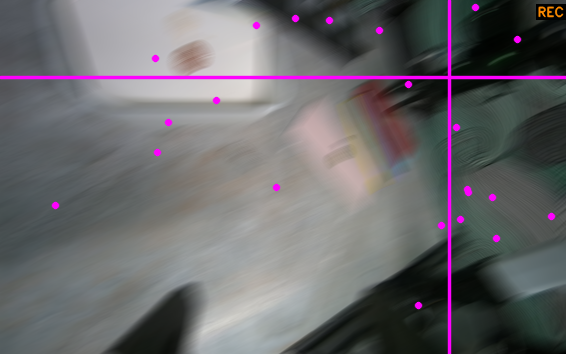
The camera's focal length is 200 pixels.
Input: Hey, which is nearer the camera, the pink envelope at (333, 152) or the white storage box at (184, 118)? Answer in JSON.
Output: {"answer": "white storage box"}
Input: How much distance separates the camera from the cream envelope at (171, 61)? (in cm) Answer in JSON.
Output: {"answer_cm": 24.1}
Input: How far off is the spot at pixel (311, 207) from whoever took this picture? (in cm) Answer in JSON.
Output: {"answer_cm": 36.1}
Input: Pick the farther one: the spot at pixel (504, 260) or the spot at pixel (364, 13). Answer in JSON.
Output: {"answer": "spot at pixel (364, 13)"}
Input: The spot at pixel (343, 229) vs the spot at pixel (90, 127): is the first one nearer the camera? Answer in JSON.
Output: {"answer": false}
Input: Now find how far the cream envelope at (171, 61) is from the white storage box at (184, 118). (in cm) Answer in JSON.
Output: {"answer_cm": 6.9}
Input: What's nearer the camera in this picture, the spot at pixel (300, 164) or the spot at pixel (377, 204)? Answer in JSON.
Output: {"answer": "spot at pixel (300, 164)"}
